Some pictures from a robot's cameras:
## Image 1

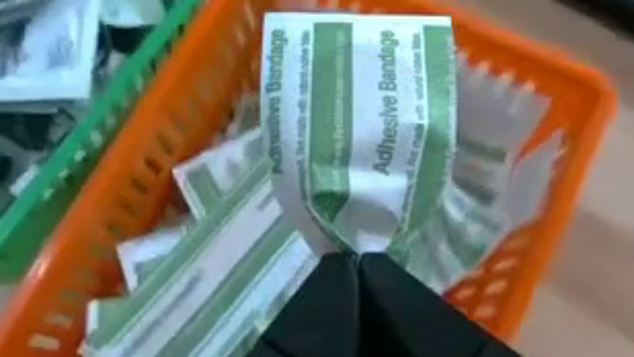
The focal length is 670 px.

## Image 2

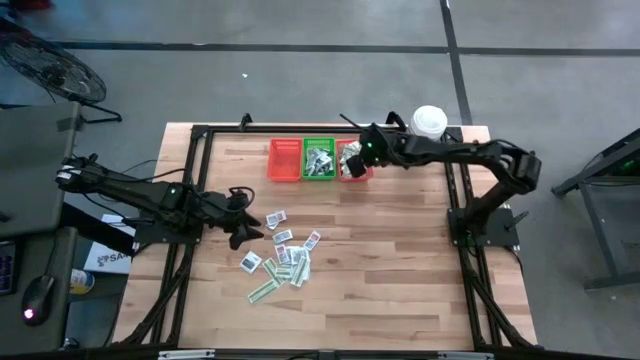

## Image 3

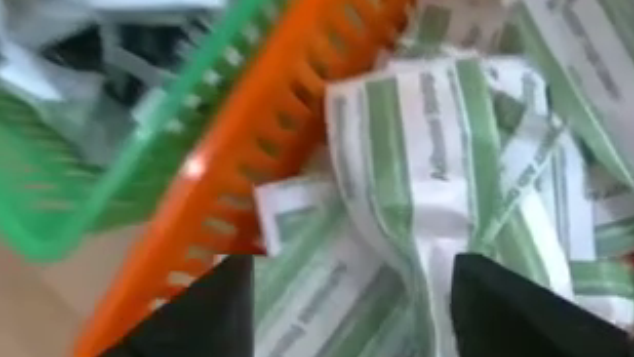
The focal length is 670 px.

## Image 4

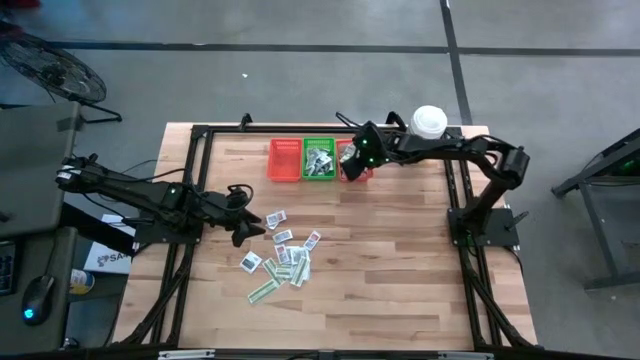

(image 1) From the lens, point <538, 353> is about 8.3 inches away.
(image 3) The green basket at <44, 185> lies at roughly 6.3 inches from the camera.
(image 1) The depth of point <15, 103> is 7.5 inches.
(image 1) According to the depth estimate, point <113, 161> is 6.9 inches from the camera.
